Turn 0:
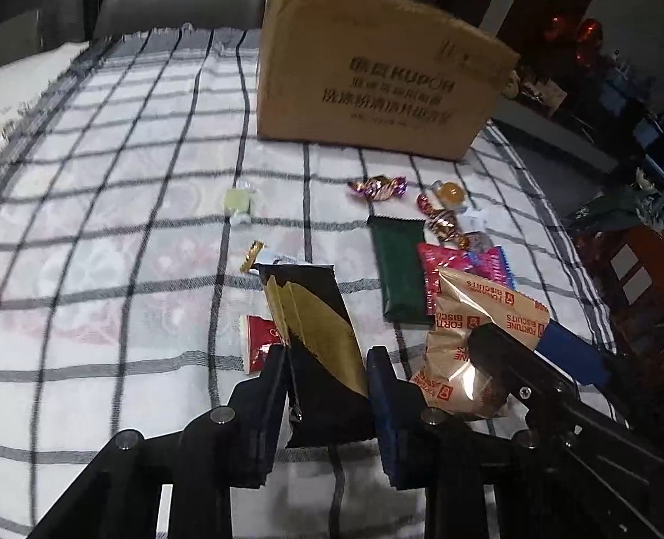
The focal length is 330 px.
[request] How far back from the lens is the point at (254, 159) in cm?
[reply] Somewhere near 27.6 cm.
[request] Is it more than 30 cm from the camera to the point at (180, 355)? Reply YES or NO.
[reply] NO
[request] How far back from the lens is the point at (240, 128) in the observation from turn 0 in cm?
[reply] 29.9 cm, roughly.
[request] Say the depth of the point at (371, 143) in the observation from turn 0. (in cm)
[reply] About 31.4 cm.
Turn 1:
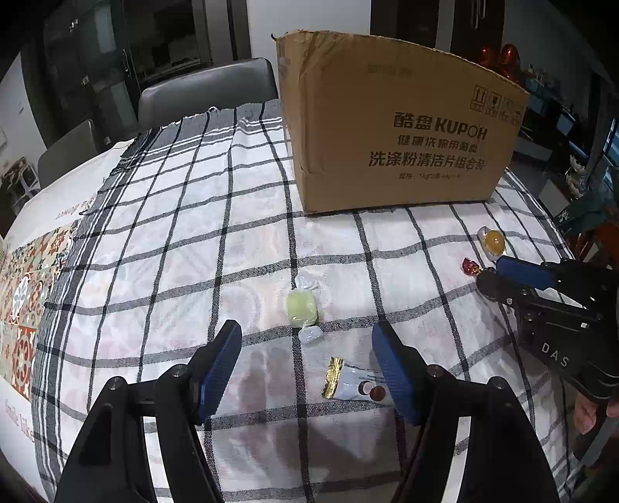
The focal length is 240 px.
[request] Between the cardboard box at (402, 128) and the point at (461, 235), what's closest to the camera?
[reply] That's the cardboard box at (402, 128).
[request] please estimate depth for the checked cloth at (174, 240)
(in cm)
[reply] I'd say 20.4 cm.
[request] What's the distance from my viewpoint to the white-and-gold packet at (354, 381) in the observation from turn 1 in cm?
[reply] Roughly 12.5 cm.
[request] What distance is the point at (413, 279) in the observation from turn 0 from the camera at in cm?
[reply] The camera is 22.8 cm from the point at (413, 279) in the observation from turn 0.
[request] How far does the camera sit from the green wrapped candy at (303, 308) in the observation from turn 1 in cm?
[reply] The green wrapped candy at (303, 308) in the observation from turn 1 sits about 15.4 cm away.
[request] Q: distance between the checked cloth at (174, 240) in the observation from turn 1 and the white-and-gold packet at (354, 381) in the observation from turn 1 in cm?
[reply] That's roughly 19.7 cm.
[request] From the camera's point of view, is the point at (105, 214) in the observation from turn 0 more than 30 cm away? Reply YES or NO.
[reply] NO
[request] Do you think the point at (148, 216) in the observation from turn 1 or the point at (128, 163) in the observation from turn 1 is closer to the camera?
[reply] The point at (148, 216) in the observation from turn 1 is nearer.
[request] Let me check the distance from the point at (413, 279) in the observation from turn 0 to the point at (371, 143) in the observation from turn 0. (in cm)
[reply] About 16.2 cm apart.
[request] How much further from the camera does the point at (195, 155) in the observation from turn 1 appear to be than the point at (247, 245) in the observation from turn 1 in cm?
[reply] Around 10.6 cm deeper.
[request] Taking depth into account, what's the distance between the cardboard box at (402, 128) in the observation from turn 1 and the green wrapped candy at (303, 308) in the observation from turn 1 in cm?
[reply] About 15.0 cm.
